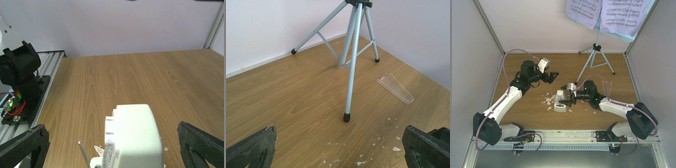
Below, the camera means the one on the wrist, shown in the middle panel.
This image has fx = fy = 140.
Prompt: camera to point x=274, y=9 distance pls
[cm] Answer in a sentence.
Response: By my estimate, point x=274, y=9 is 43cm from the camera.

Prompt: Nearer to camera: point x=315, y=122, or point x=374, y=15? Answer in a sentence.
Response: When point x=315, y=122 and point x=374, y=15 are compared by distance to the camera, the closer is point x=315, y=122.

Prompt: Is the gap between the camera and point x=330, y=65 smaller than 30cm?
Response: nope

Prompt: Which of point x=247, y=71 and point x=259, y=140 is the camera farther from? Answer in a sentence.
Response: Between point x=247, y=71 and point x=259, y=140, the greater distance from the camera belongs to point x=247, y=71.

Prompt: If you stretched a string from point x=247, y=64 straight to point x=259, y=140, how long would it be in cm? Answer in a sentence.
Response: Point x=259, y=140 lies at a distance from point x=247, y=64 of about 50cm.

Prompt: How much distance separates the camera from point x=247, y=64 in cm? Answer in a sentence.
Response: The picture puts point x=247, y=64 at a depth of 48cm.

